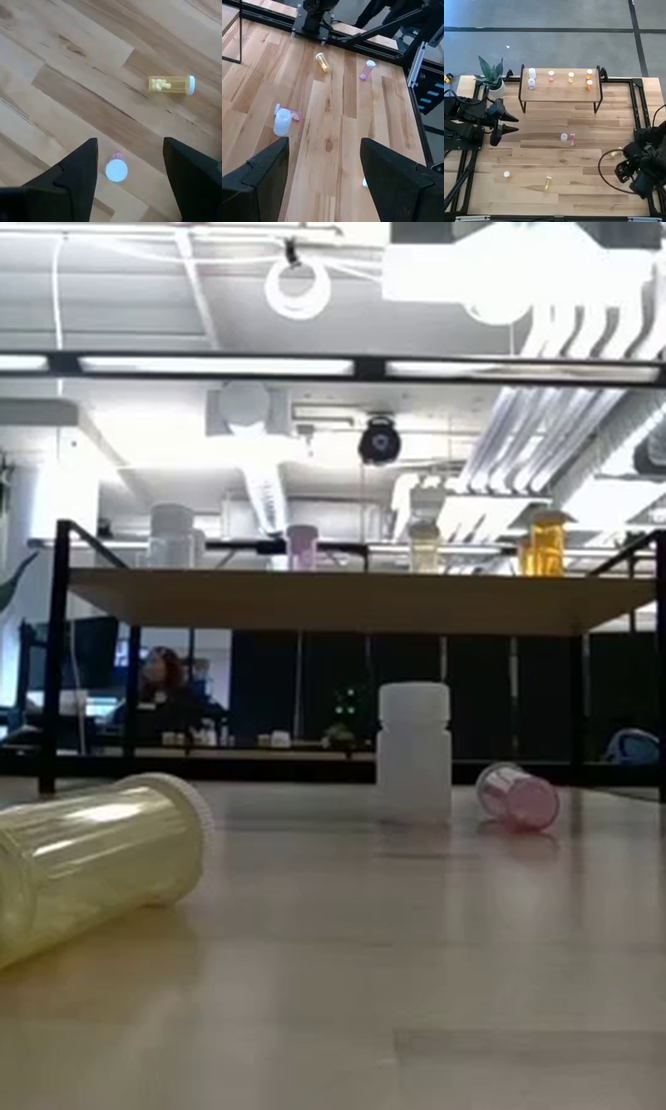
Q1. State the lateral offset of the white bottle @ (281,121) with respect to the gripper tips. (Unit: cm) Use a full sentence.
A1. Seen from the wrist camera, the white bottle @ (281,121) is offset from the fingertips by 6.8 cm left.

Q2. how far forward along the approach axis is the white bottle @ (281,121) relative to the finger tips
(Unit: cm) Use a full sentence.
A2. The fingertips would come level with the white bottle @ (281,121) after a forward move of 27.3 cm.

